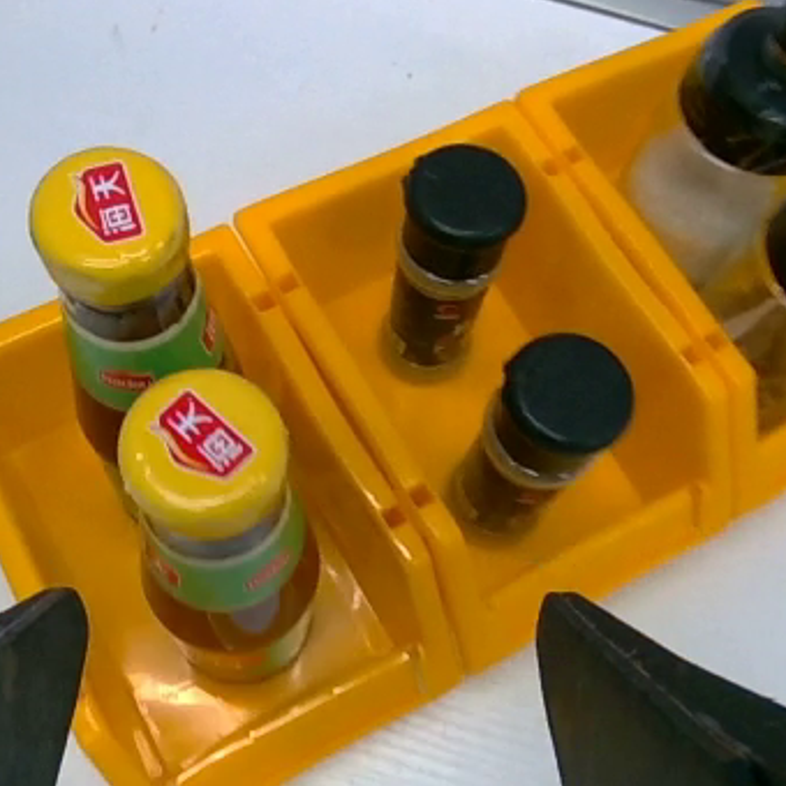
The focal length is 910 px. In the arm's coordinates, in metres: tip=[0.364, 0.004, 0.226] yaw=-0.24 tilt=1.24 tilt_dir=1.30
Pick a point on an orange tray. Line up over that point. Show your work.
Orange tray: at (285, 766)
Going straight down, the gripper lands at: (286, 725)
Offset right in the image ≈ 0.000 m
Offset up in the image ≈ -0.012 m
Image right, in the arm's axes = (cos(yaw), sin(yaw)) = (cos(-0.24), sin(-0.24)) = (0.971, -0.238)
Image up, in the arm's axes = (-sin(yaw), cos(yaw)) = (0.238, 0.971)
Move = offset right * image right + offset up * image up = 0.000 * (0.971, -0.238) + (-0.012) * (0.238, 0.971) = (-0.003, -0.012) m
Goal = tip + move = (0.364, 0.004) + (-0.003, -0.012) = (0.361, -0.008) m
Length of the move = sqrt((-0.003)^2 + (-0.012)^2) = 0.012 m
Lined up before moving (within 0.02 m)? 0.012 < 0.02, so yes
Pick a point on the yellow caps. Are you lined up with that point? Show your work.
Yellow caps: at (105, 213)
Going straight down, the gripper lands at: (286, 725)
Offset right in the image ≈ -0.043 m
Offset up in the image ≈ 0.085 m
Image right, in the arm's axes = (cos(yaw), sin(yaw)) = (cos(-0.24), sin(-0.24)) = (0.971, -0.238)
Image up, in the arm's axes = (-sin(yaw), cos(yaw)) = (0.238, 0.971)
Move = offset right * image right + offset up * image up = -0.043 * (0.971, -0.238) + 0.085 * (0.238, 0.971) = (-0.022, 0.093) m
Goal = tip + move = (0.364, 0.004) + (-0.022, 0.093) = (0.342, 0.097) m
Length of the move = sqrt((-0.022)^2 + 0.093^2) = 0.096 m
Lined up (within 0.02 m)? 0.096 >= 0.02, so no
